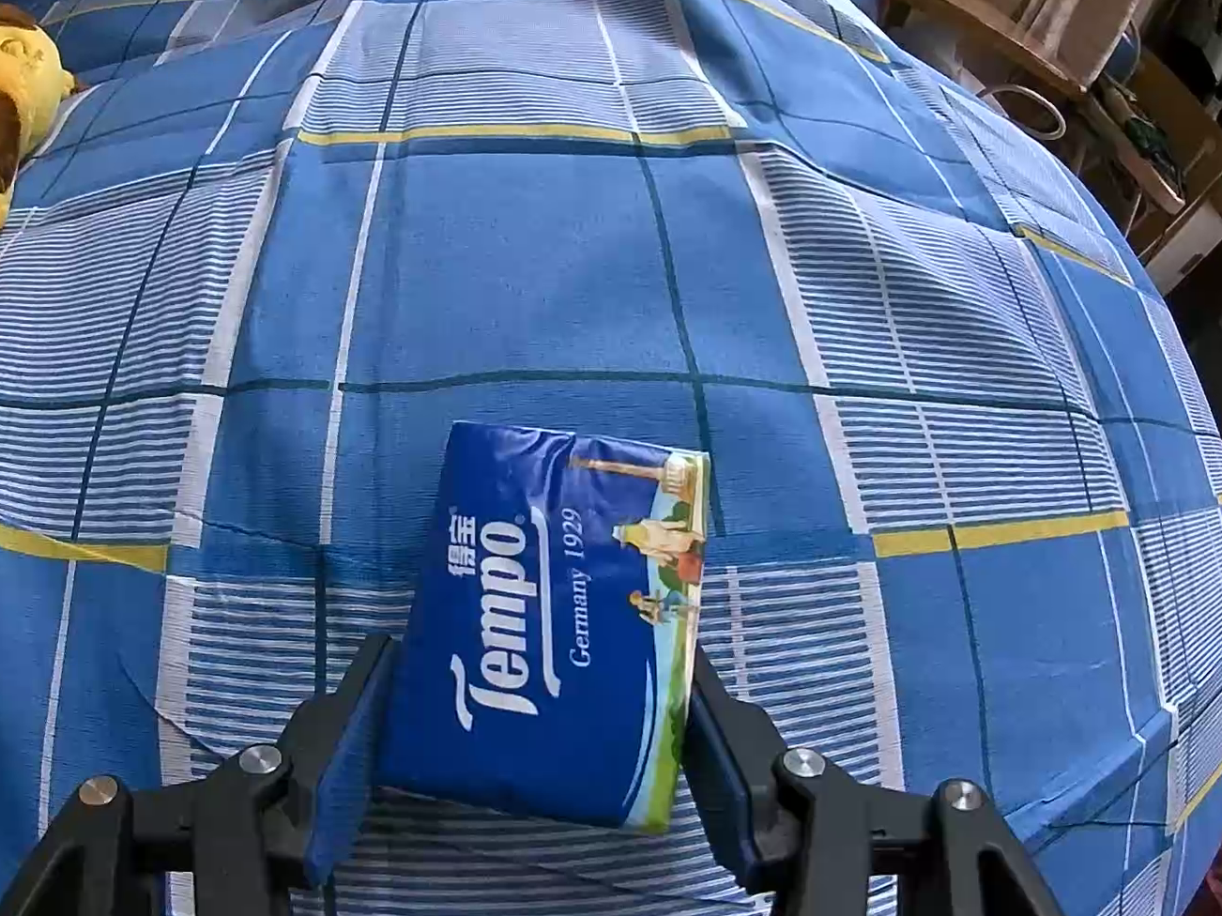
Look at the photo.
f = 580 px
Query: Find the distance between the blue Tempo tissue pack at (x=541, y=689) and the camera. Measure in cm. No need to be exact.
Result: Looks like 9 centimeters.
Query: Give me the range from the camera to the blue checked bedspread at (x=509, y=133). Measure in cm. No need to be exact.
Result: I'd estimate 18 centimeters.
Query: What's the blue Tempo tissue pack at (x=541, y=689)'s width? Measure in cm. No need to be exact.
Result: The blue Tempo tissue pack at (x=541, y=689): about 5 centimeters.
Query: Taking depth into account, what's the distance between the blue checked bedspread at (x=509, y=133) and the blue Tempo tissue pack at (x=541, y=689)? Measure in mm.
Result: That's roughly 187 millimeters.
